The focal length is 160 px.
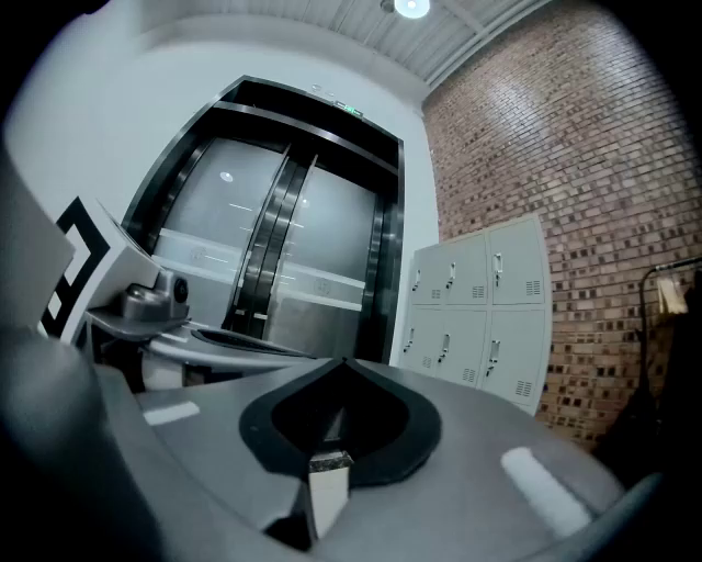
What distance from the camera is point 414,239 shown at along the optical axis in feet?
4.506

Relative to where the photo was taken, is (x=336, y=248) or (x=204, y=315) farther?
(x=336, y=248)

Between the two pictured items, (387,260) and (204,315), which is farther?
(387,260)

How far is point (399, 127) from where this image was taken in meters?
1.680

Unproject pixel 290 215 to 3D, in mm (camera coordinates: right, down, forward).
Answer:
(-443, -455, 1123)

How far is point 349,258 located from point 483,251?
921mm

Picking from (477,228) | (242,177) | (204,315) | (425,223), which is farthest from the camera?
(425,223)

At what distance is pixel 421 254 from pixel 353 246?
545 millimetres

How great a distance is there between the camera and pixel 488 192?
1.150 m

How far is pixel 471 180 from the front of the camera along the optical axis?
132.6 cm

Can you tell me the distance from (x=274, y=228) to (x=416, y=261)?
108.4 cm

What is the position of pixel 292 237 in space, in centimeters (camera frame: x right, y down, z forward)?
(-41.6, -28.8, 111.8)

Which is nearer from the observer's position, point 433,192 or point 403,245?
point 403,245

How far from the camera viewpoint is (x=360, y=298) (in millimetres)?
1307

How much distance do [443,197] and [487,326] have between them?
1.552 m

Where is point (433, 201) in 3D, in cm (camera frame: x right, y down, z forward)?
(94.1, -87.6, 167.8)

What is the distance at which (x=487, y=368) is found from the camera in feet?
2.005

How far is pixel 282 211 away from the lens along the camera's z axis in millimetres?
1100

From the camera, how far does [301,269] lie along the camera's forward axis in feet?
3.682

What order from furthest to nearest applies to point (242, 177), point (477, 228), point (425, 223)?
1. point (425, 223)
2. point (477, 228)
3. point (242, 177)

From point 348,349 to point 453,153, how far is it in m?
2.472

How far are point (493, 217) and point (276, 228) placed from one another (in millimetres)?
1717

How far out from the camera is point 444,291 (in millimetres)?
973
